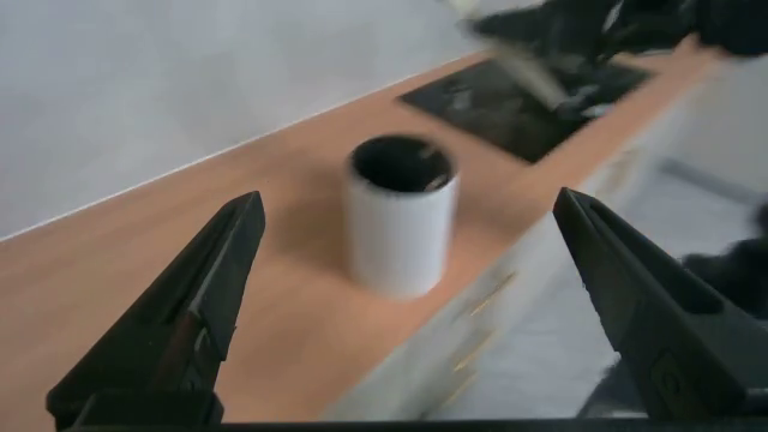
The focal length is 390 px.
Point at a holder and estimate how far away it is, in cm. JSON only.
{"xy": [402, 228], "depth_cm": 49.2}
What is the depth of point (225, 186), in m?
0.788
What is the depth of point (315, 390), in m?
0.483
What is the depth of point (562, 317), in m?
1.528
